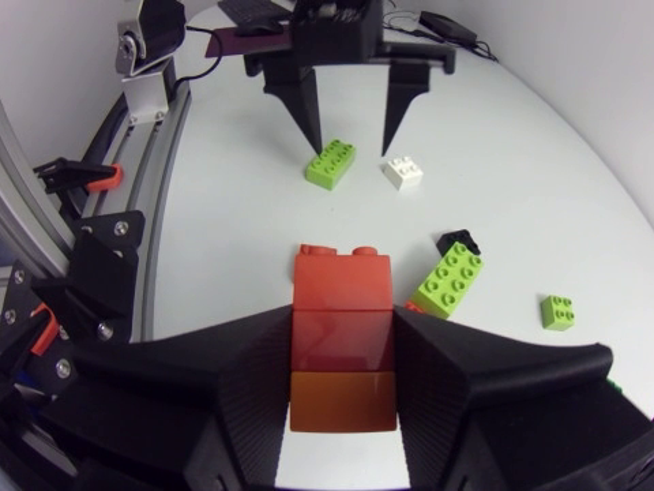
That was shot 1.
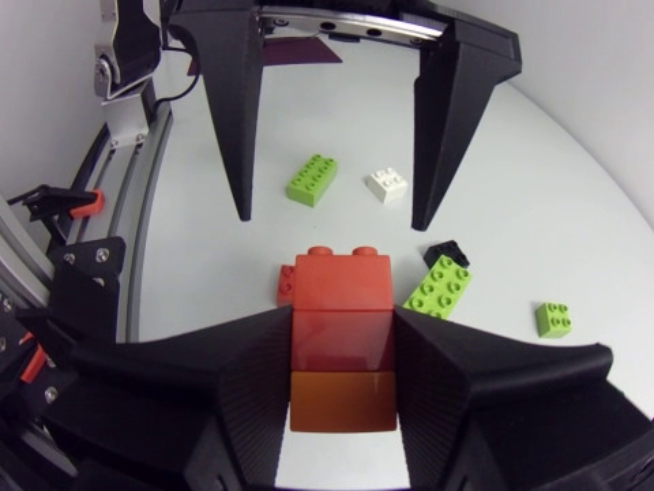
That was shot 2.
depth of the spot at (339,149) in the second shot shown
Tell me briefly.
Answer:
Somewhere near 393 millimetres.
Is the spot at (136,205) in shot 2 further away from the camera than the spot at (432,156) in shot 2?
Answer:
Yes
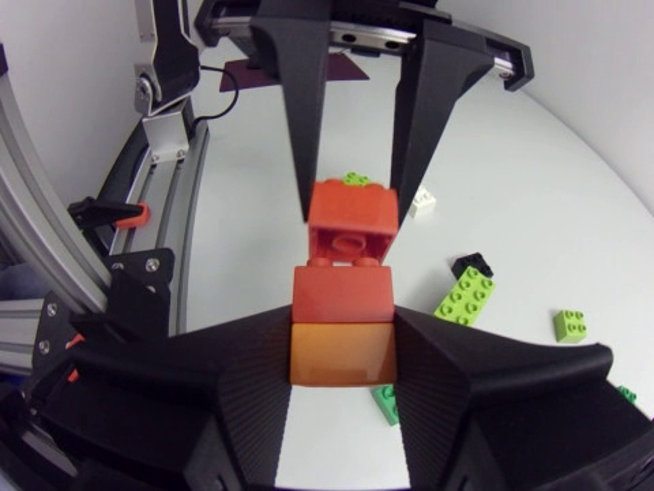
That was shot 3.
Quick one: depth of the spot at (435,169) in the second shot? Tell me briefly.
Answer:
Estimated at 107 millimetres.
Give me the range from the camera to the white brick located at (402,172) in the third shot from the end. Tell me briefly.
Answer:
Depth: 327 millimetres.
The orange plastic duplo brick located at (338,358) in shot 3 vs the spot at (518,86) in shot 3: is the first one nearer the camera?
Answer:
Yes
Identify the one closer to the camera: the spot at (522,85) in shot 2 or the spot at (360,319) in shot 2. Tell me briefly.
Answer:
The closer one is the spot at (360,319) in shot 2.
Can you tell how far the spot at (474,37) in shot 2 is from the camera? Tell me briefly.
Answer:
Roughly 92 millimetres from the viewpoint.
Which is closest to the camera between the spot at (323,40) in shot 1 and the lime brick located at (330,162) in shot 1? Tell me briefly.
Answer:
The spot at (323,40) in shot 1 is nearer the lens.
